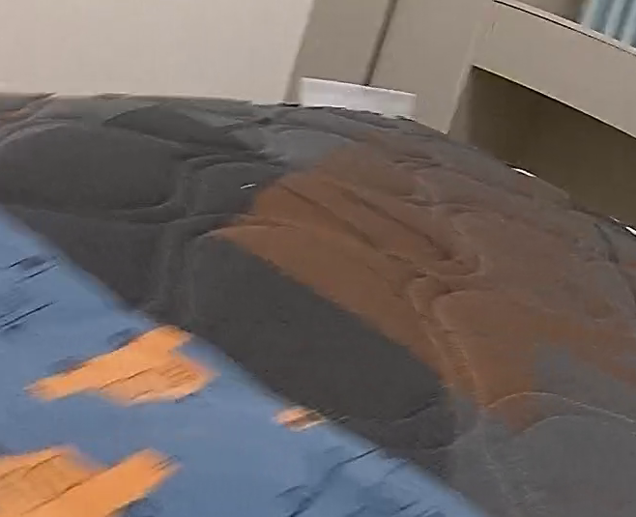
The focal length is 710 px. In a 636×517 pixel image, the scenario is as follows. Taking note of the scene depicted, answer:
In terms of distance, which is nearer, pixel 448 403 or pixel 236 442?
pixel 236 442

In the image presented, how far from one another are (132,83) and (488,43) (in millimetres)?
922

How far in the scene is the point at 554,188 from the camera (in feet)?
3.851

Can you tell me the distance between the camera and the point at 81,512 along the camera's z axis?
0.181 metres

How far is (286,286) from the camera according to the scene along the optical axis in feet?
1.381

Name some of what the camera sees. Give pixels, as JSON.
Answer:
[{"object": "pants", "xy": [21, 452]}]

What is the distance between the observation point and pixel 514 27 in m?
1.766

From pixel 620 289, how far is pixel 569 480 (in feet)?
1.453

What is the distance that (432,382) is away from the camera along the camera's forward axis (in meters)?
0.364

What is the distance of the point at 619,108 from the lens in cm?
162.6

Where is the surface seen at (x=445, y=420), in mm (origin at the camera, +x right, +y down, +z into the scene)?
(61, 75, 331)

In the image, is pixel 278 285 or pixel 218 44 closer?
pixel 278 285

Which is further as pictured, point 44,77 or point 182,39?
point 182,39

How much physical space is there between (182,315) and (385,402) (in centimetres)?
10.7

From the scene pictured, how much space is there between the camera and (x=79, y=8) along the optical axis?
63.10 inches

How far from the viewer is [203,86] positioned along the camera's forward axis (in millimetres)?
1982

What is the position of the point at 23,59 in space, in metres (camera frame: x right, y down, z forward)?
(-0.669, -0.502, 1.557)

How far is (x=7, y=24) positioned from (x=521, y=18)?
1.238m
